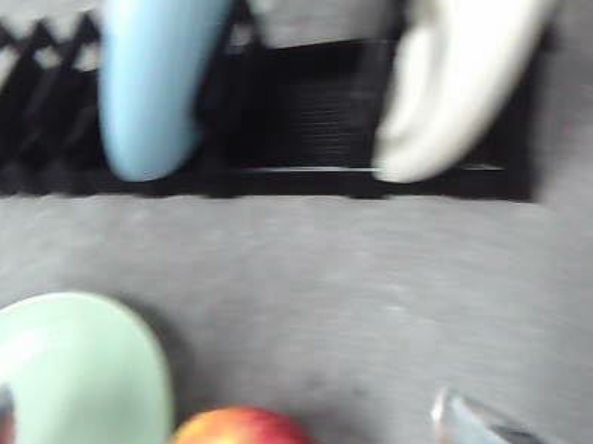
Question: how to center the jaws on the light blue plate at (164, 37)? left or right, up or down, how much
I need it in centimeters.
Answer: left: 2.9, then up: 6.1

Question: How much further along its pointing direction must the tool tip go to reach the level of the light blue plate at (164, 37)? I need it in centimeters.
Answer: 22.3

